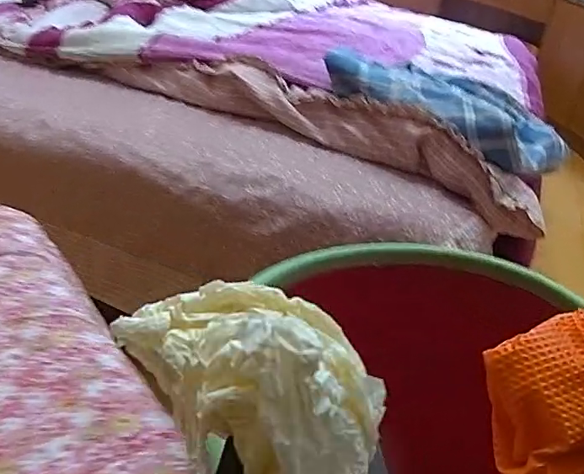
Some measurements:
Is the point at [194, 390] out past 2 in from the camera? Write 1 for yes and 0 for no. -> 1
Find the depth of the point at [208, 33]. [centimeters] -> about 119.9 cm
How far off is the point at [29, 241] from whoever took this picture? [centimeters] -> about 33.0 cm
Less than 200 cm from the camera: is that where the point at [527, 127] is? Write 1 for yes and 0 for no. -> 1
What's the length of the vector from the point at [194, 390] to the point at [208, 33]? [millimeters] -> about 1239 mm
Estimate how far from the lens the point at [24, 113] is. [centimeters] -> about 84.6 cm
